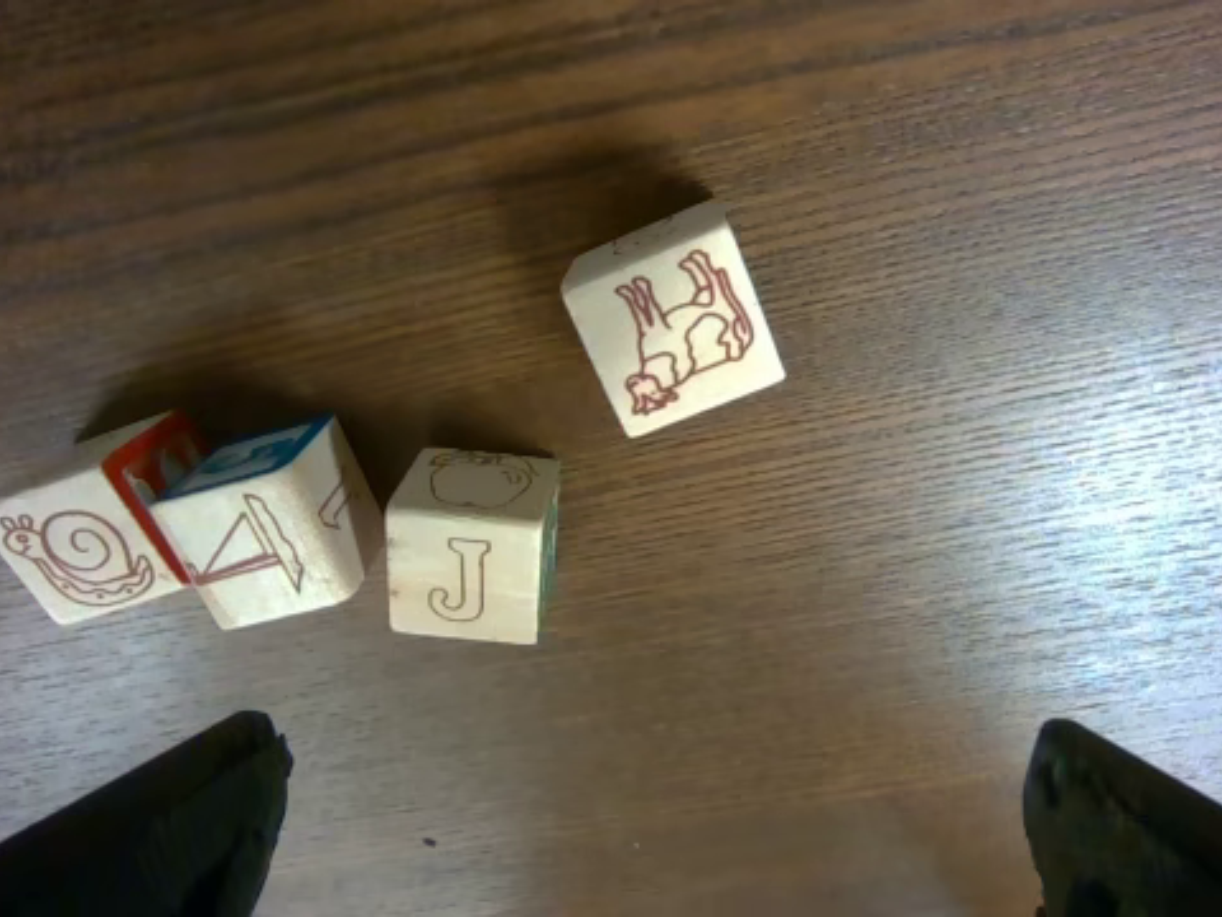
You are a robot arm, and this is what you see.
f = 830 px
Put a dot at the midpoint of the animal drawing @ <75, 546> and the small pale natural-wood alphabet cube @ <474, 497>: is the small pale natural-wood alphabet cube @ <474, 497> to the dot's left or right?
Right
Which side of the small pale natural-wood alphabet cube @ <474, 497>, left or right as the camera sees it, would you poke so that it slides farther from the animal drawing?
Left
